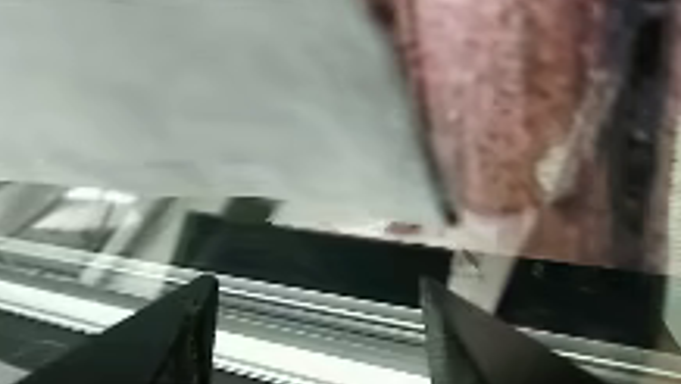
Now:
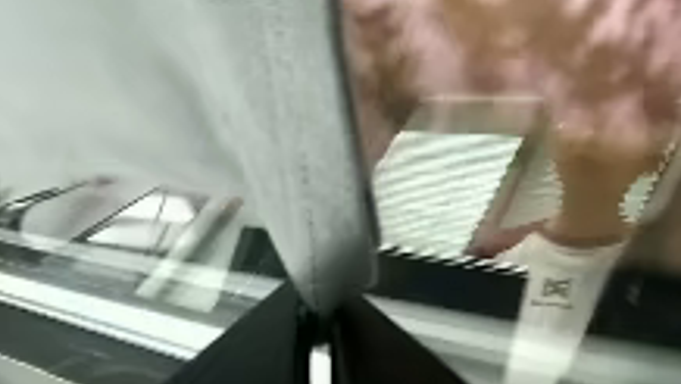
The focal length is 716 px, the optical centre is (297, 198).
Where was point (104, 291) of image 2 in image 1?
[51, 284]
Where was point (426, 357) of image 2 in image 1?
on the gripper
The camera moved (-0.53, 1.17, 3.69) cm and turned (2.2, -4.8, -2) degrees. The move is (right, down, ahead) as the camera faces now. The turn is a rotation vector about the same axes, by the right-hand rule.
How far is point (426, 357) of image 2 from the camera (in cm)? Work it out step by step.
Same point in image 1: it moves with the camera, so can't triangulate
Depth ≈ 12.1 cm
